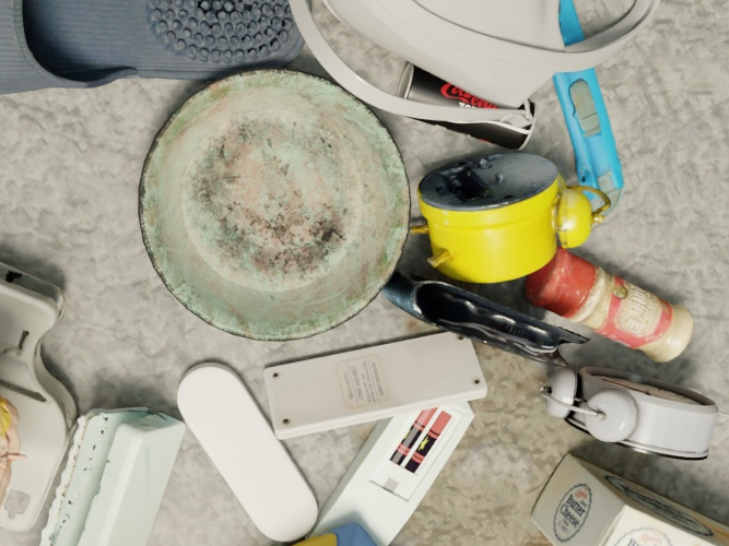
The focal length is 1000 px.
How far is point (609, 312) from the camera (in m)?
0.626
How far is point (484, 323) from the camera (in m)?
0.599
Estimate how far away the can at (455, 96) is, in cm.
60.1
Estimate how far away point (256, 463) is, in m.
0.648
